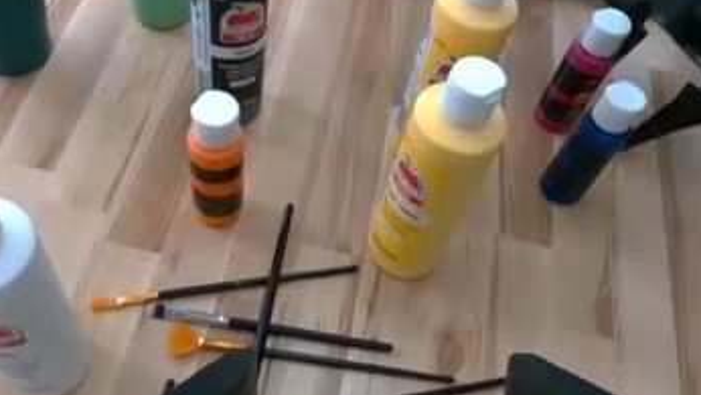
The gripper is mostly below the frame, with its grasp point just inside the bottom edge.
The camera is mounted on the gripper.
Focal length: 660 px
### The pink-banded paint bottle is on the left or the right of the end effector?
right

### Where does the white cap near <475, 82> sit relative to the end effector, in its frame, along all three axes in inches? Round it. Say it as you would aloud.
right: two inches, up: one inch, forward: nine inches

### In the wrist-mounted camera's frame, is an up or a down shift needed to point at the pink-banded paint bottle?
up

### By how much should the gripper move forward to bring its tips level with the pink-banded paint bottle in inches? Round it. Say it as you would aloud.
sixteen inches

